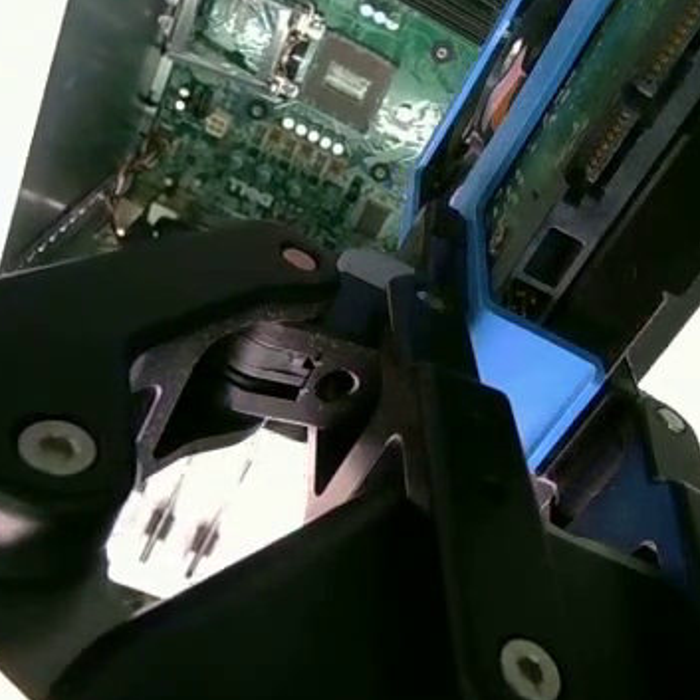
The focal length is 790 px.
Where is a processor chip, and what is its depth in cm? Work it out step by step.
Position in the image: (350, 78)
Endpoints: (329, 116), (364, 47)
Span in the image = sqrt((364 - 329)**2 + (116 - 47)**2) = 77 px
Actual span ~ 4.1 cm
Depth = focal length * actual span / span in the image = 790 * 4.1 / 77 = 42.1 cm
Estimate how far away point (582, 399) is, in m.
0.133
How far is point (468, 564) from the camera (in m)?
0.073
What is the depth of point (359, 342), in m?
0.109
